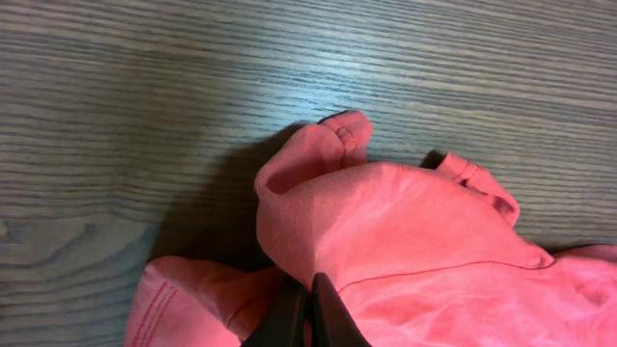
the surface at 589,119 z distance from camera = 21.0 centimetres.
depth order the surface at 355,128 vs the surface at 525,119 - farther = The surface at 525,119.
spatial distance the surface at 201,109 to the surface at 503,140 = 18.5 centimetres.
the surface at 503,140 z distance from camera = 20.1 centimetres.
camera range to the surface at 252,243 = 18.3 centimetres.
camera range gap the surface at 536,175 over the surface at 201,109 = 4.9 centimetres.
